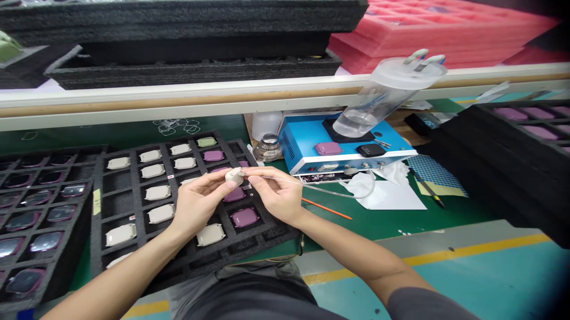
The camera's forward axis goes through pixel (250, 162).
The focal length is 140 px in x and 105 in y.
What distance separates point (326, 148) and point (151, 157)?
41.2cm

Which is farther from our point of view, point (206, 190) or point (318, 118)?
point (318, 118)

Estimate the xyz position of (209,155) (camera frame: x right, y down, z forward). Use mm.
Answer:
(-105, -23, 370)

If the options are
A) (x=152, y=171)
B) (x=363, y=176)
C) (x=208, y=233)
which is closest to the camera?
(x=208, y=233)

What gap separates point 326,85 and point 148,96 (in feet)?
0.946

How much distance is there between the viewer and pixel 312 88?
9.65 inches

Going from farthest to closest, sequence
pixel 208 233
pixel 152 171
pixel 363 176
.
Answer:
pixel 363 176 > pixel 152 171 > pixel 208 233

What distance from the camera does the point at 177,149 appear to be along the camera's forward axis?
1.249ft

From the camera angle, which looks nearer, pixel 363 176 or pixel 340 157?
pixel 340 157

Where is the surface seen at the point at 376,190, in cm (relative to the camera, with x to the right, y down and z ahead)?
(33.8, 9.9, 38.3)

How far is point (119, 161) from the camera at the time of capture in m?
0.356

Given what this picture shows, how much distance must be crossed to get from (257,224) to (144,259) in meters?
0.185

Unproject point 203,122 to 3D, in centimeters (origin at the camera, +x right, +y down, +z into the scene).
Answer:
(-18.1, -20.5, 55.8)

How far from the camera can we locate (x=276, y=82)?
0.237 metres

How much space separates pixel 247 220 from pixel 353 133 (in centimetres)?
32.0

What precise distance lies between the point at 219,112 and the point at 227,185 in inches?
7.02

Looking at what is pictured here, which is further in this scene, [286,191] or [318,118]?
[318,118]

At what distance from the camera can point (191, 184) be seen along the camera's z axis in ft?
0.735

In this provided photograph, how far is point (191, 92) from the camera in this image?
0.223 m

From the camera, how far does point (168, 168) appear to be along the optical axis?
1.123 feet

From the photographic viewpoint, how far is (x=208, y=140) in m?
0.397

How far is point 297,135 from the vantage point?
1.077ft

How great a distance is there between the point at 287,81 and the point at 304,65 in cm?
3.6
